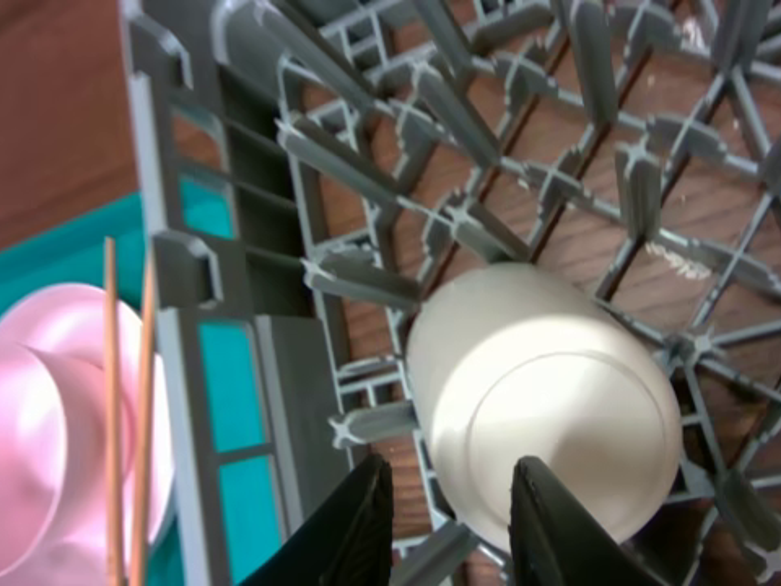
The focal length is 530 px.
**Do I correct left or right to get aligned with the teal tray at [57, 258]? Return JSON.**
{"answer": "left"}

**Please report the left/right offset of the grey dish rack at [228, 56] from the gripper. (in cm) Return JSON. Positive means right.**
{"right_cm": -10.7}

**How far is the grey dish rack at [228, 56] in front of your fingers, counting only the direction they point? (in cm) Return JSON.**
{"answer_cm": 20.2}

